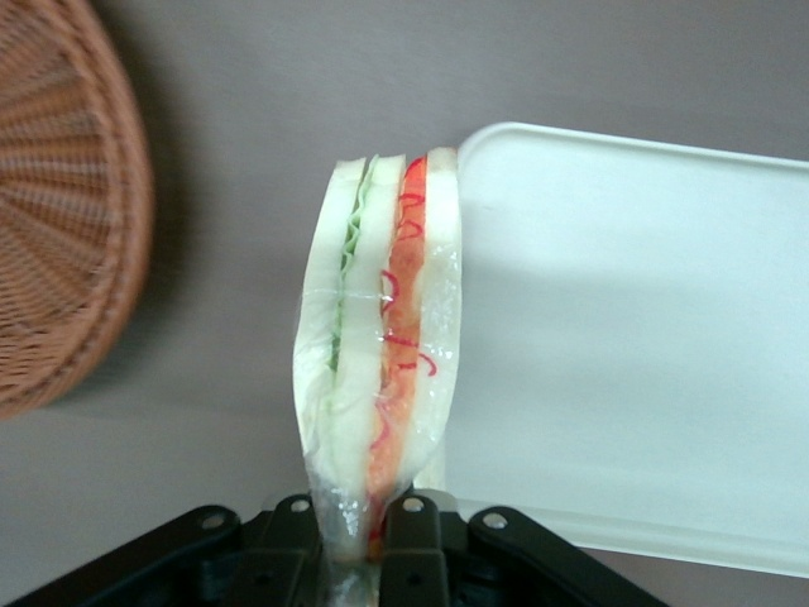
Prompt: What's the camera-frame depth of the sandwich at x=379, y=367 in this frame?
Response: 13.6cm

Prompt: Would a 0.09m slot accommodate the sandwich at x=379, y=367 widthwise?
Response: yes

